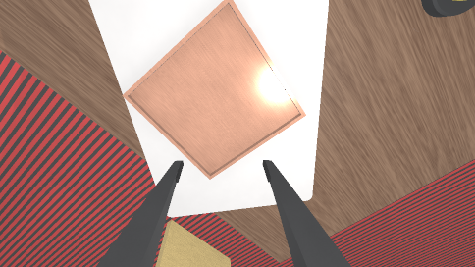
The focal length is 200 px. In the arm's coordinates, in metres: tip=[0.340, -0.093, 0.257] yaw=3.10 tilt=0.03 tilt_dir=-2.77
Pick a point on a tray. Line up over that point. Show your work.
Tray: pixel (216, 92)
Going straight down, the gripper lands at: (219, 100)
Error right in the picture ≈ -0.007 m
Error up in the picture ≈ 0.015 m
Picture right, in the arm's axes = (cos(yaw), sin(yaw)) = (cos(3.10), sin(3.10)) = (-0.999, 0.042)
Picture up, in the arm's axes = (-sin(yaw), cos(yaw)) = (-0.042, -0.999)
Move = error right × picture right + error up × picture up = -0.007 × (-0.999, 0.042) + 0.015 × (-0.042, -0.999) = (0.006, -0.015) m
New position = tip + move = (0.340, -0.093) + (0.006, -0.015) = (0.346, -0.108) m
Length of the move = √(0.006² + (-0.015)²) = 0.016 m
Lined up before moving (within 0.02 m)? 0.016 < 0.02, so yes
